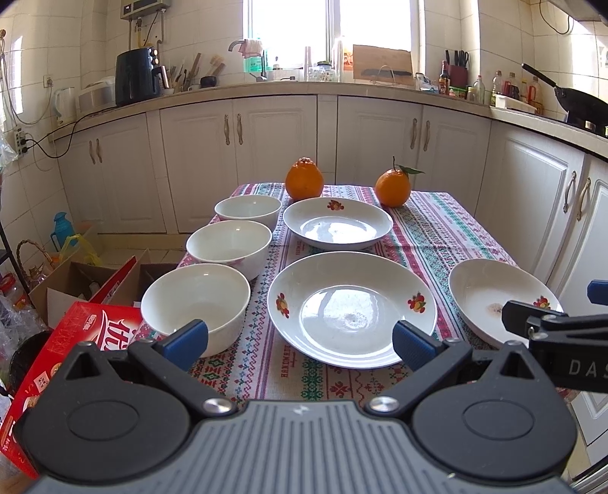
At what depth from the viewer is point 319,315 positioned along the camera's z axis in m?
0.31

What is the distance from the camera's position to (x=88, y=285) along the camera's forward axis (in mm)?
872

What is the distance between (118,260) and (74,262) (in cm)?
67.5

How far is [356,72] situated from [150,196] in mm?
1323

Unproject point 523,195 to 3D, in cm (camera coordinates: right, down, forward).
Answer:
(89.5, -24.3, 86.2)

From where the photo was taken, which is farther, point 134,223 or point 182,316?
point 134,223

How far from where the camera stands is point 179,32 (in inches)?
48.98

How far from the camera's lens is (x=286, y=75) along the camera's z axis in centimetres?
141.7

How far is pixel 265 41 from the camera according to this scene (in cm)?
137.0

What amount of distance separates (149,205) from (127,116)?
20.16 inches

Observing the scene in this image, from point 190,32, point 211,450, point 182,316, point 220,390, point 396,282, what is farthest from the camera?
point 190,32

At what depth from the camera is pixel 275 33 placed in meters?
1.34

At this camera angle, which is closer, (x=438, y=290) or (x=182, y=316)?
(x=182, y=316)

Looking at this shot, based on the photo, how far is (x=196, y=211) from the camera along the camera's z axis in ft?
4.55

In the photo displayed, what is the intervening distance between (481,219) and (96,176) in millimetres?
2123

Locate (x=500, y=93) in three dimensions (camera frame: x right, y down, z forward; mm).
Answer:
(1087, -883, 1063)

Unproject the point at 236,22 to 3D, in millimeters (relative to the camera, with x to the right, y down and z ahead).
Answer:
(-387, -1408, 1242)

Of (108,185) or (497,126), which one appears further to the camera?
(108,185)

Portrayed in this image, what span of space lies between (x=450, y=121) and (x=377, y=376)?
1.25 metres

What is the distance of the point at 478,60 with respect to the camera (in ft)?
3.41

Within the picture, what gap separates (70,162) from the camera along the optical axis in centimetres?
122.7

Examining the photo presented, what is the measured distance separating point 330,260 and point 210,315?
163mm

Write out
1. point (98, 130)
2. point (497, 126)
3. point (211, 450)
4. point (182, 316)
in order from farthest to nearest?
point (98, 130) > point (497, 126) > point (182, 316) > point (211, 450)
